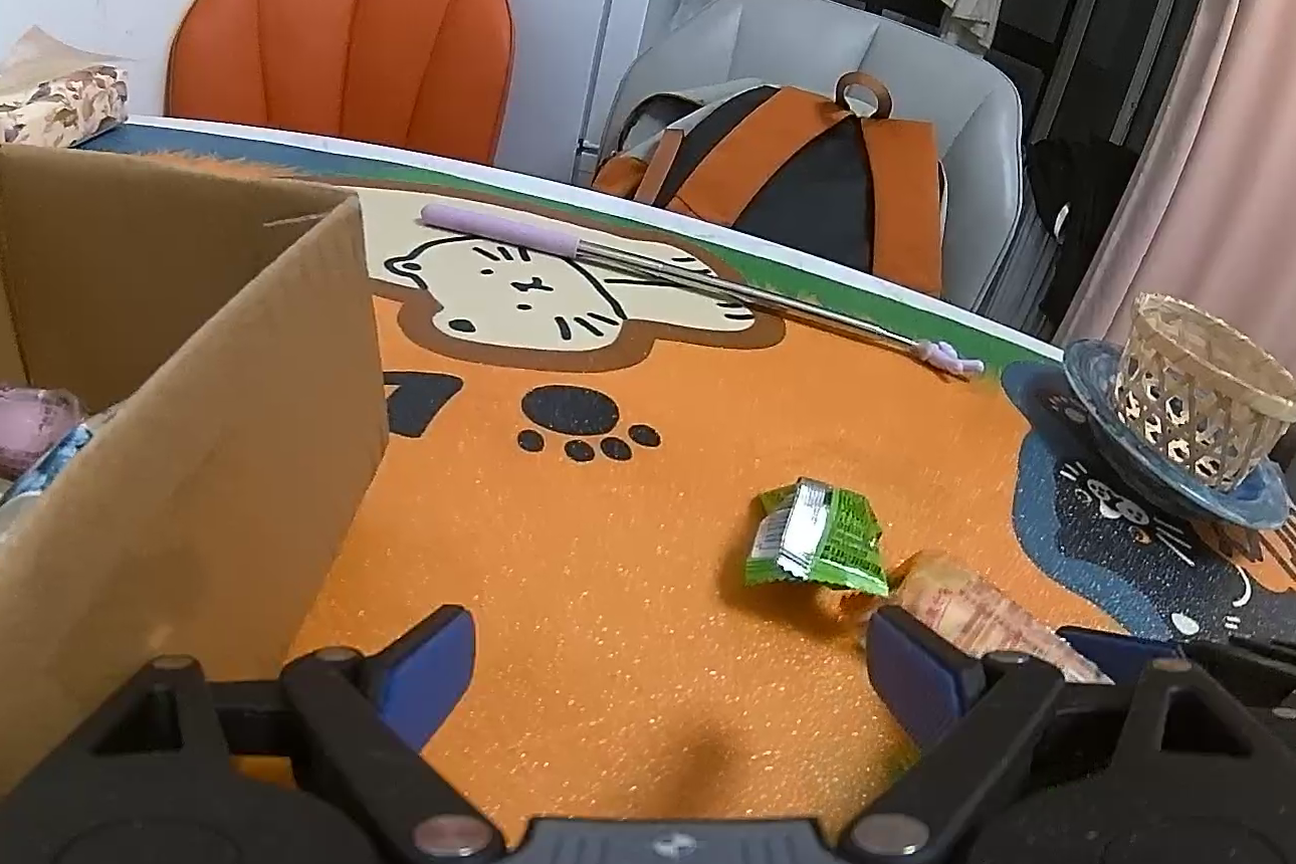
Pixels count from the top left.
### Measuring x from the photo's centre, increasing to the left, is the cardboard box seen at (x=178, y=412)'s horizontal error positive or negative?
positive

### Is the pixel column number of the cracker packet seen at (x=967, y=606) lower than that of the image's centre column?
no

